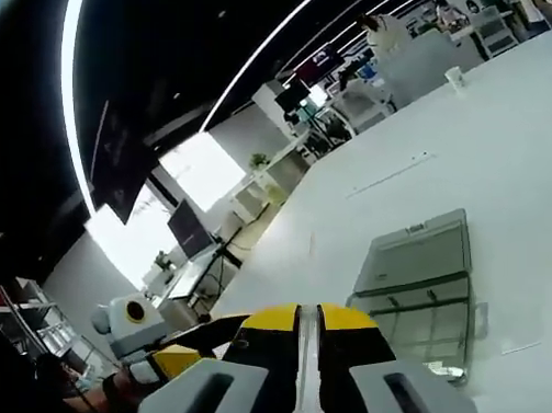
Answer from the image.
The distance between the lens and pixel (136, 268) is 3673 mm.
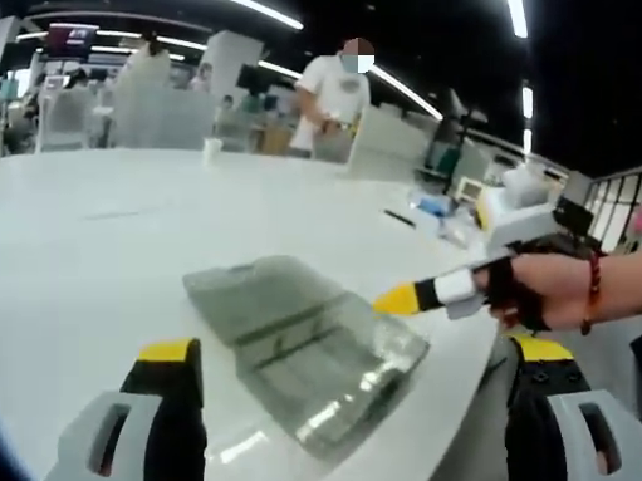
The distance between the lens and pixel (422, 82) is 4349 mm.
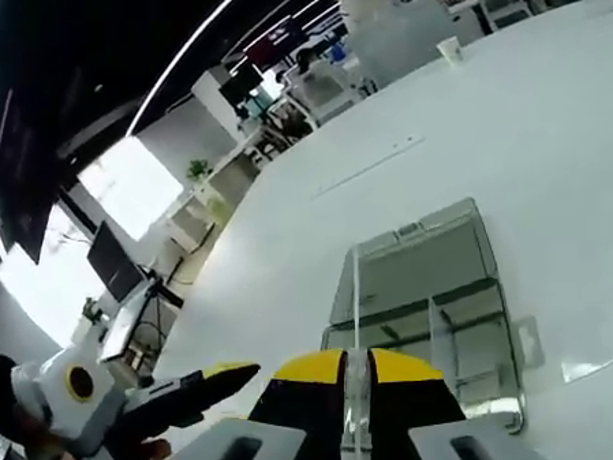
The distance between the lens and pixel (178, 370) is 523 mm.
